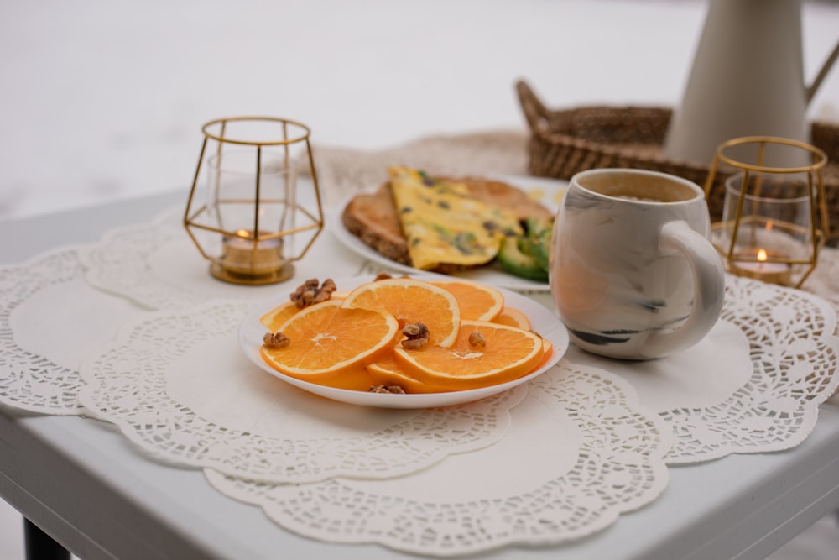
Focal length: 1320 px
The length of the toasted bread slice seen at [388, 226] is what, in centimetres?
about 15.8 cm

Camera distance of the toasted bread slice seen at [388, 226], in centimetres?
about 104.1 cm

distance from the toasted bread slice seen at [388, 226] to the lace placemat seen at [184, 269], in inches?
about 6.5 in

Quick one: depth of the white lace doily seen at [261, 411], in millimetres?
about 789 mm

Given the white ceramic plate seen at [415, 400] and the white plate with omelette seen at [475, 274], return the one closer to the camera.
the white ceramic plate

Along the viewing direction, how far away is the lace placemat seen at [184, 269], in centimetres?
about 98.6 cm

